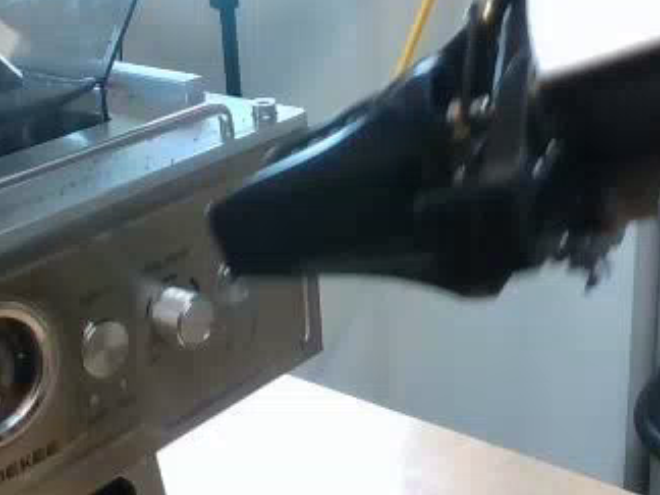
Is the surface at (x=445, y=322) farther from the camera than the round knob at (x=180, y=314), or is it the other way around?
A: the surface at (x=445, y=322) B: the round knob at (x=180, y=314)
A
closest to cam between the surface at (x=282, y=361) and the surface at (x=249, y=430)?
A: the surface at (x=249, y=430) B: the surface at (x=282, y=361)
B
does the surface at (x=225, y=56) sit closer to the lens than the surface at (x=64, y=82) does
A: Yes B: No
B
